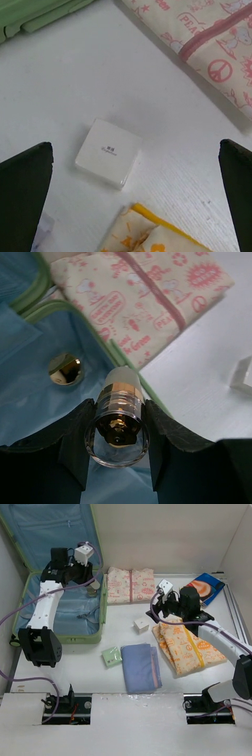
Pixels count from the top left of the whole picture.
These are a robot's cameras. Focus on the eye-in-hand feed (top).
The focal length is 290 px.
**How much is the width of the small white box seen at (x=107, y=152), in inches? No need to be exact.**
My estimate is 2 in.

